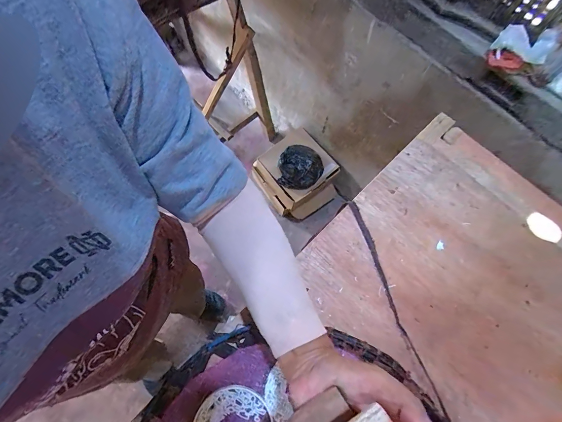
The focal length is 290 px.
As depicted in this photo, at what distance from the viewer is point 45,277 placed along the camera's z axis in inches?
8.33

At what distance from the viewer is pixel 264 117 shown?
4.121ft

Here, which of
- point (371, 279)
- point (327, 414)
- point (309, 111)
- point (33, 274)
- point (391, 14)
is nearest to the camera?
point (33, 274)

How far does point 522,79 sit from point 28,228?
0.845 meters

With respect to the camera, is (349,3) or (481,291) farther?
(349,3)

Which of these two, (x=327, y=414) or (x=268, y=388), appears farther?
(x=268, y=388)

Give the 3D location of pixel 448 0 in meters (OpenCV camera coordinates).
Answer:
(0.341, -0.428, 0.630)

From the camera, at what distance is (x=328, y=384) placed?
24.8 cm

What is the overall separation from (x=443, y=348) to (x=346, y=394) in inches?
7.97

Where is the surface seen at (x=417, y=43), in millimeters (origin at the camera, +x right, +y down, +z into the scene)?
(335, -412, 755)

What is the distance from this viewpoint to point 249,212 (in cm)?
32.7

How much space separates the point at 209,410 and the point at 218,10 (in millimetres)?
1346

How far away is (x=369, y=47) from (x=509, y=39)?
0.328 meters

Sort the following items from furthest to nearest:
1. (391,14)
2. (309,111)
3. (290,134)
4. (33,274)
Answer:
(290,134) → (309,111) → (391,14) → (33,274)

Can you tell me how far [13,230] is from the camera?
180 mm

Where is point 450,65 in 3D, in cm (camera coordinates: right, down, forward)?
(40.4, -34.8, 73.3)

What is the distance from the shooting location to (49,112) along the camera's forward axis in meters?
0.168

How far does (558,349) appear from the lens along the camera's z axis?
37.8cm

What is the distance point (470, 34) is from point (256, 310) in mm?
751

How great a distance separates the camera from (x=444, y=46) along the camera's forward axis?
717mm

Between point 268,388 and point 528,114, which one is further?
point 528,114

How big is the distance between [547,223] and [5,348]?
0.628 m

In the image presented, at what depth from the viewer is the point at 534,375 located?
0.369m
